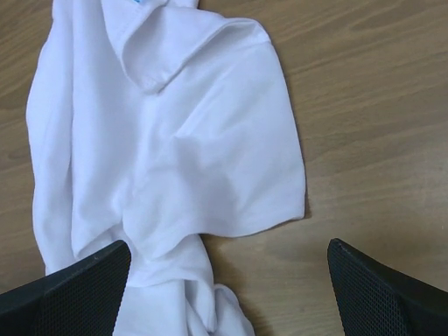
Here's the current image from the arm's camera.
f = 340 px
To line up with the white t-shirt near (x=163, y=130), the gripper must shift left.
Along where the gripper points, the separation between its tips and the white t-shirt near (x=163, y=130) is 16.3cm.
